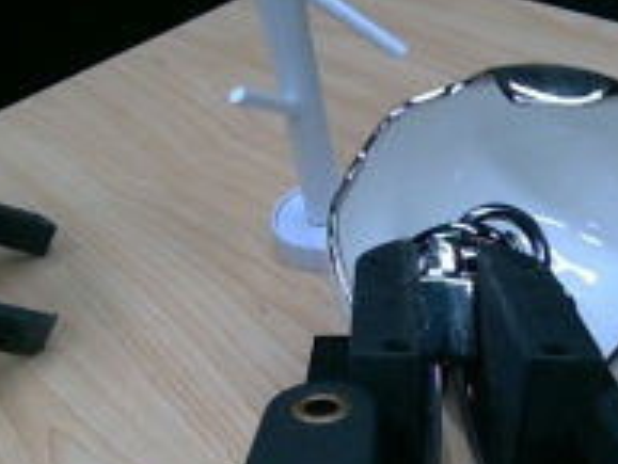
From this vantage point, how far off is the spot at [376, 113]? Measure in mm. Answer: 463mm
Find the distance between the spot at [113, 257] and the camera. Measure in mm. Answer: 398mm
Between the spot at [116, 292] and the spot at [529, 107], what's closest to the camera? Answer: The spot at [529, 107]
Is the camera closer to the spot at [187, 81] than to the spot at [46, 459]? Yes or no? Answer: No
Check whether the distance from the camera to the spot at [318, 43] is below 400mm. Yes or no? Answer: No
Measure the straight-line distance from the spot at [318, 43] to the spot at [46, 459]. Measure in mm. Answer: 373mm
